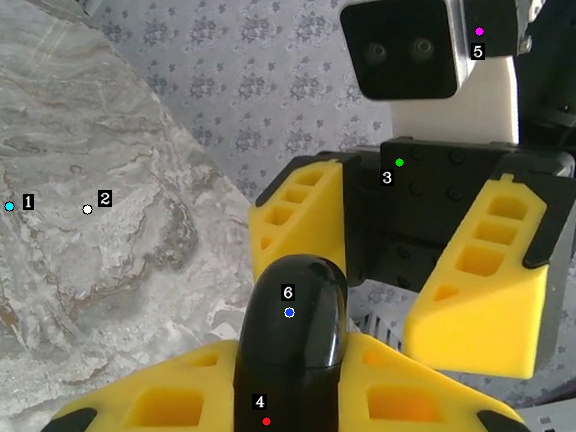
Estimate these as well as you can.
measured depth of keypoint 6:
7.9 cm.
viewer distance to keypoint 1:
36.6 cm.
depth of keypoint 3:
18.2 cm.
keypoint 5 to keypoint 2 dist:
39.3 cm.
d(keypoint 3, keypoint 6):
12.0 cm.
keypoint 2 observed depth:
42.7 cm.
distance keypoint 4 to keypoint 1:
38.0 cm.
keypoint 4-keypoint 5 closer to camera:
Keypoint 4.
